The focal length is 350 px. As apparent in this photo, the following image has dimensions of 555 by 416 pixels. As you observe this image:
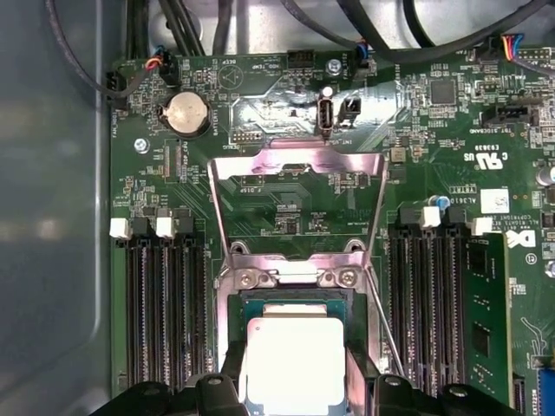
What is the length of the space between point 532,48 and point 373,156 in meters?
0.094

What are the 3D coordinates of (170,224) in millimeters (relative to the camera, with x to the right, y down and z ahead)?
(-45, 5, 148)

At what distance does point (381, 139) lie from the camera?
0.164 meters

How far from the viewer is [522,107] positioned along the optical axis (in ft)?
0.498

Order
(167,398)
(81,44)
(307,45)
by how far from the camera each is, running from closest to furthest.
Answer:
(167,398)
(81,44)
(307,45)

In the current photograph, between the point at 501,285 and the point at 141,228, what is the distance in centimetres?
14.7

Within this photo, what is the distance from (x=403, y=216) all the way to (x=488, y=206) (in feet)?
0.163

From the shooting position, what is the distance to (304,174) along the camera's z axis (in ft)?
0.542

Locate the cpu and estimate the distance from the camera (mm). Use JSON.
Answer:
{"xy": [297, 359], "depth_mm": 149}

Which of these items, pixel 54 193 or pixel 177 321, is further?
pixel 177 321

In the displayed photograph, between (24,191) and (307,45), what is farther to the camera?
(307,45)

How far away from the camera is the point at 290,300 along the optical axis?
0.510ft

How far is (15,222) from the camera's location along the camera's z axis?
0.372 feet

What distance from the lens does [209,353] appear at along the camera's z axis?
162 millimetres

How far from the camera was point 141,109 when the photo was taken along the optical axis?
0.555ft

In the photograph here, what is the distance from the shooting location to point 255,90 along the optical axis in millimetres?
168

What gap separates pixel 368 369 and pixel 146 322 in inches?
4.03

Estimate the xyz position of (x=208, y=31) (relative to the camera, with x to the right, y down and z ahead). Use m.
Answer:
(-0.037, -0.098, 0.187)
